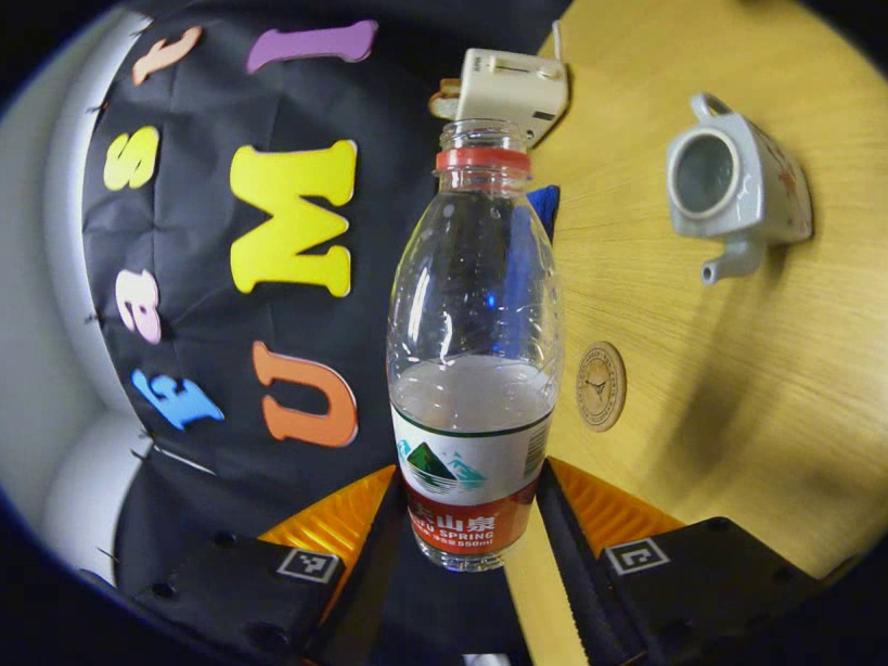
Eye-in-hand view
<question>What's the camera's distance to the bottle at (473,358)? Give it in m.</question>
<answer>About 0.096 m.</answer>
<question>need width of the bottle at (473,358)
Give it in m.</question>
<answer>About 0.053 m.</answer>
